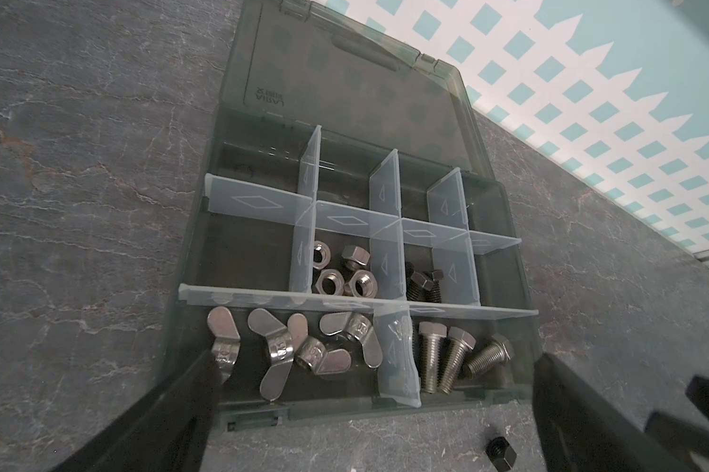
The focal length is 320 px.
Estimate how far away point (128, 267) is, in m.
0.210
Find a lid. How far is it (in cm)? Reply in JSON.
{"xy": [314, 68], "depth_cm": 35.1}
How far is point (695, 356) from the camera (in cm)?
49.6
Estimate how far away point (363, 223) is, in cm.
26.8
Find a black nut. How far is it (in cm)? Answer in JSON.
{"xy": [503, 456], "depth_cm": 26.0}
